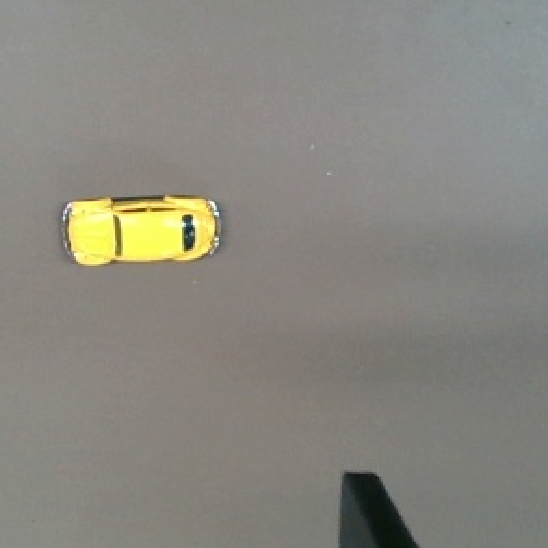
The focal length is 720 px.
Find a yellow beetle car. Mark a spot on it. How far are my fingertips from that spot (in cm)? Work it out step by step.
Where the fingertips would meet: pixel (135, 487), depth ≈ 16.4 cm
Yellow beetle car: pixel (160, 227), depth ≈ 49.7 cm
Forward = object depth − fingertip depth = 49.7 − 16.4 = 33.3 cm
Right of the fingertips ≈ -0.5 cm
Down from the fingertips ≈ -5.9 cm
Straight-line distance = √(forward² + right² + down²) = √(33.3² + (-0.5)² + (-5.9)²) = 33.8 cm
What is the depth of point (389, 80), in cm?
51.8
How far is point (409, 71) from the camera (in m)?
0.517
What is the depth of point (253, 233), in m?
0.536
